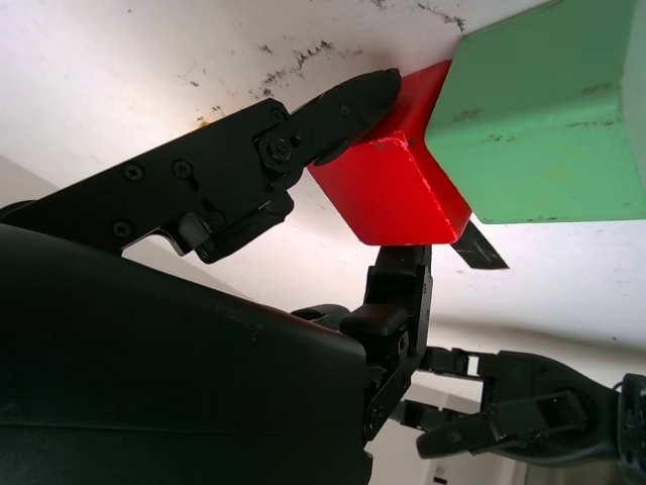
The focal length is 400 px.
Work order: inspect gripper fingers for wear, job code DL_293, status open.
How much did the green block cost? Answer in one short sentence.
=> The photo doesn't show what the green block cost, so I can't tell.
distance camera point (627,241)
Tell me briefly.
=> Point (627,241) sits about 195 mm away.
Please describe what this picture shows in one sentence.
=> A black robotic gripper has its fingers around a red block beside a green block on a scuffed white surface, with another black mechanical device at the lower right.
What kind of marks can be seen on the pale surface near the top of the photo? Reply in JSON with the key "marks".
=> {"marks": "dark scuffs and specks"}
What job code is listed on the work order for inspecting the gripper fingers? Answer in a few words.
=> Job code DL_293
